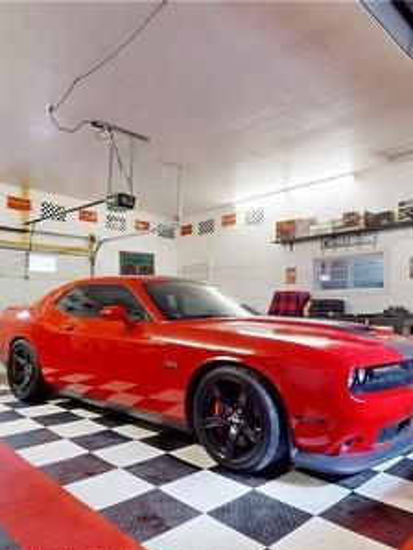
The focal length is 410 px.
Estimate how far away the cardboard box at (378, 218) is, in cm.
505.9
